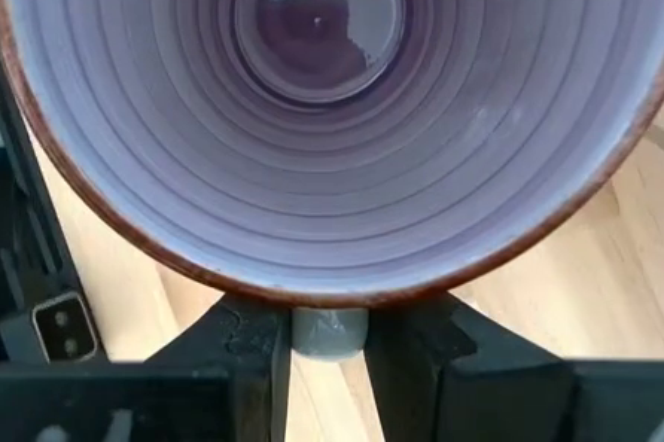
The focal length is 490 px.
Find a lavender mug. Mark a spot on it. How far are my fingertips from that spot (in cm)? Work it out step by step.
Where the fingertips would meet: at (329, 261), depth ≈ 10.9 cm
Lavender mug: at (445, 49), depth ≈ 10.5 cm
Forward = object depth − fingertip depth = 10.5 − 10.9 = -0.4 cm
Right of the fingertips ≈ 2.5 cm
Down from the fingertips ≈ -4.6 cm
Distance = √(forward² + right² + down²) = √((-0.4)² + 2.5² + (-4.6)²) = 5.3 cm
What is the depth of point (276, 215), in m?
0.085
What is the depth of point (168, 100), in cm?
9.4
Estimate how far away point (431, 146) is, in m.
0.093
